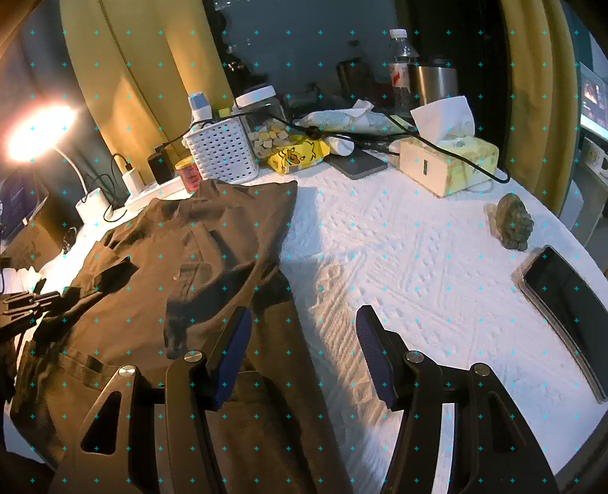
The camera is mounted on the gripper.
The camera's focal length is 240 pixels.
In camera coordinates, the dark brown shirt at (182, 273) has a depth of 21 centimetres.
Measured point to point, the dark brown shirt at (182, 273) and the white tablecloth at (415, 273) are 22 centimetres apart.
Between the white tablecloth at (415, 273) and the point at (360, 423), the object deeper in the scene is the white tablecloth at (415, 273).
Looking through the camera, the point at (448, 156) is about 22 centimetres away.
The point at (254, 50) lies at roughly 47 centimetres from the camera.
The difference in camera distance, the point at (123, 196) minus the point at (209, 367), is 40 centimetres.
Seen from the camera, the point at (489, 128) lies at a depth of 42 centimetres.
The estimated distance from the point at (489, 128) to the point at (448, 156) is 42 centimetres.
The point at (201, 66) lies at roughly 30 centimetres from the camera.
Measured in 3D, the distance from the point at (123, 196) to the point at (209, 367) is 61 centimetres.
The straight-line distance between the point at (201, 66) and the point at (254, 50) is 28 centimetres.
